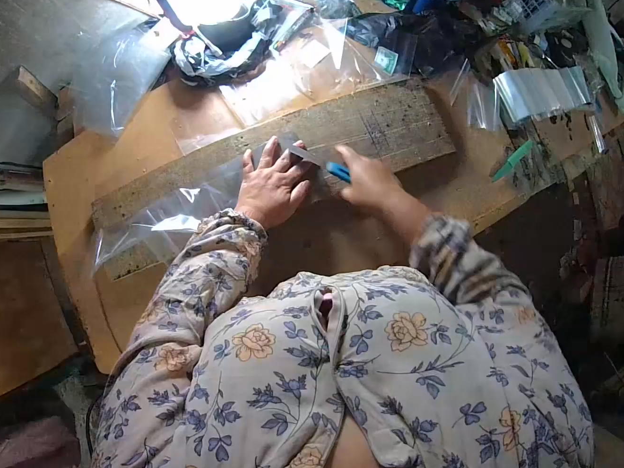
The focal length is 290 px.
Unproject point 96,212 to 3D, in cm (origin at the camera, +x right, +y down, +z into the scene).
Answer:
(-41.3, -4.0, 44.8)

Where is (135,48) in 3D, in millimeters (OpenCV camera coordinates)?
(-362, -399, 440)

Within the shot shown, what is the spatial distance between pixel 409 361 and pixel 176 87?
598 millimetres

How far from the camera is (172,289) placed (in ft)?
0.943

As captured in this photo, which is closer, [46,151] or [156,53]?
[156,53]

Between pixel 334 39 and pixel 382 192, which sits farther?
pixel 334 39

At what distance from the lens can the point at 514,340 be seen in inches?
8.29

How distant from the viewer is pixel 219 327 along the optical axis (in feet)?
0.817

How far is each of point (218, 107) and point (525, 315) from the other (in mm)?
585

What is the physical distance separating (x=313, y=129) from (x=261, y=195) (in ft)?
0.506

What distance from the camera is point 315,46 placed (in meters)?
0.508

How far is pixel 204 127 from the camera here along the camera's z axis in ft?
1.630

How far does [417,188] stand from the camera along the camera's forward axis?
53.0 cm

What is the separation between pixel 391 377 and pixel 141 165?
1.751 ft

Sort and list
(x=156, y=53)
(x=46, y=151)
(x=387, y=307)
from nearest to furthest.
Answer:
(x=387, y=307), (x=156, y=53), (x=46, y=151)

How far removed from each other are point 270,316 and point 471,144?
52.4 cm

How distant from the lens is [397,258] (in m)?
0.487

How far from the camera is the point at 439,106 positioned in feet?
1.727

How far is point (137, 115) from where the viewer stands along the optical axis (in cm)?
48.1

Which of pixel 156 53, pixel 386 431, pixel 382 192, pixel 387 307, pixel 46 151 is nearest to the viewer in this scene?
pixel 386 431

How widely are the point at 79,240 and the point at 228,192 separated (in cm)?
35.3

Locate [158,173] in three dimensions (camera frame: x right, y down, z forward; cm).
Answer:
(-27.0, -10.8, 45.8)

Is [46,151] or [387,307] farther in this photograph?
[46,151]
